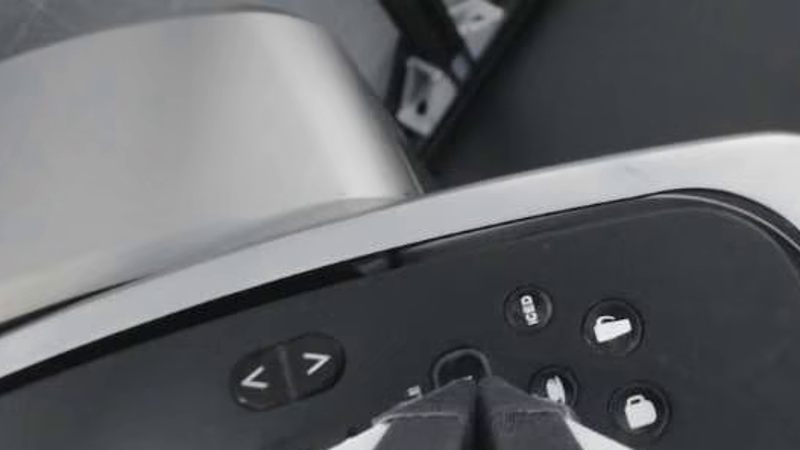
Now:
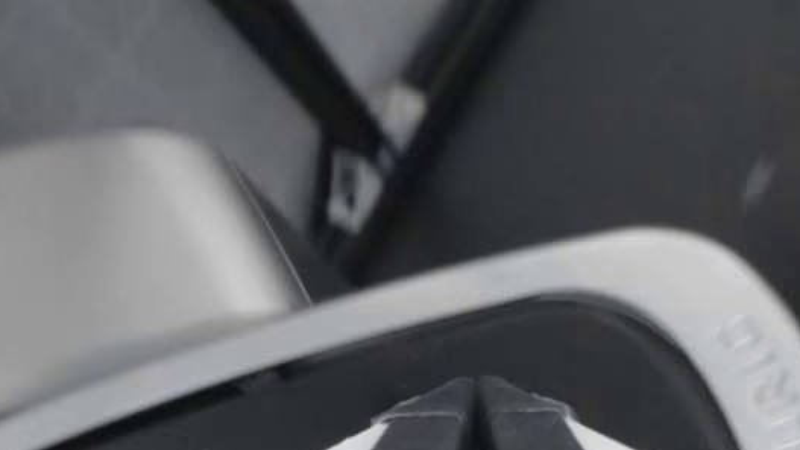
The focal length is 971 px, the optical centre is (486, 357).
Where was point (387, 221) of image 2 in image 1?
[457, 131]
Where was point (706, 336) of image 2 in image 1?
out of view
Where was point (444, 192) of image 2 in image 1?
[515, 104]
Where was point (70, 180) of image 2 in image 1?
[185, 53]
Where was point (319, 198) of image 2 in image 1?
[390, 103]
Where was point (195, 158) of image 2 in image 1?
[309, 39]
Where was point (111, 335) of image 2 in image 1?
[226, 212]
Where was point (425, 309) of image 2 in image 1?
[554, 200]
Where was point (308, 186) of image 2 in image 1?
[382, 89]
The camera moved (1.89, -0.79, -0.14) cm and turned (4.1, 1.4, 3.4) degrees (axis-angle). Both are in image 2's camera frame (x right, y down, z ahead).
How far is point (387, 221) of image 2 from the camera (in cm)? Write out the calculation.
Same point in image 1: (457, 131)
Lens distortion: small
With the camera's turn undone = (457, 131) rotated by (-4.1, -1.4, -3.4) degrees = (423, 206)
Disparity in x = 423 − 387 = 36 px
Pixels from centre = 423 − 486 = -63 px
Depth = (focal length × move right − pixels from centre × move ahead) ÷ disparity = (971 × 1.89 − (-63) × (-0.14)) ÷ 36 = (1835.19 − 8.82) ÷ 36 = 1826.37 ÷ 36 = 50.7 cm
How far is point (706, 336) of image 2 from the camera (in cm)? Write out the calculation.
Same point in image 1: out of view, so can't triangulate
Estimated depth ≈ 18.6 cm
